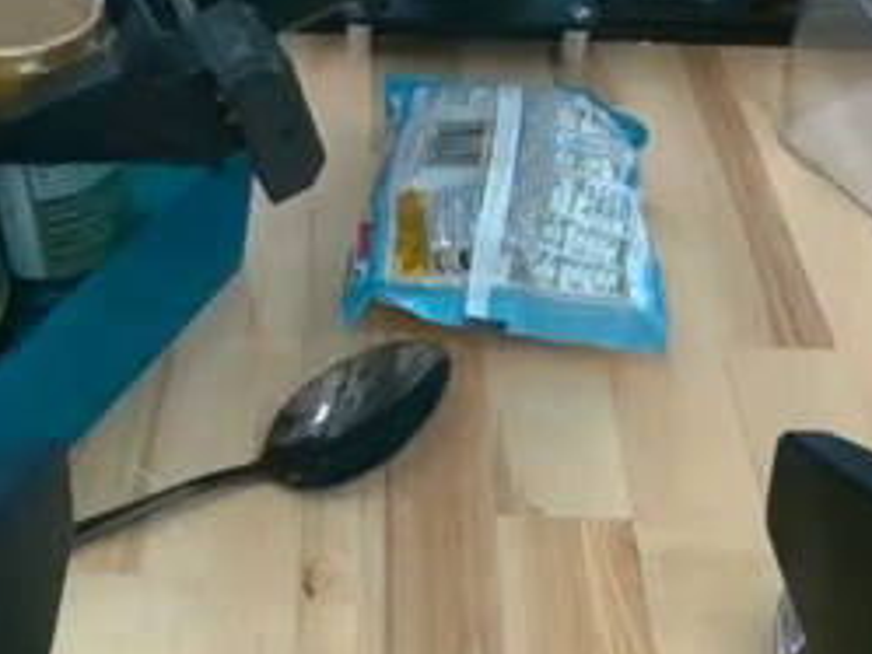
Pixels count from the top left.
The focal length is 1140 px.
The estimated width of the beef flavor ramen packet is 100mm.
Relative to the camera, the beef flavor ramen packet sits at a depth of 410mm.
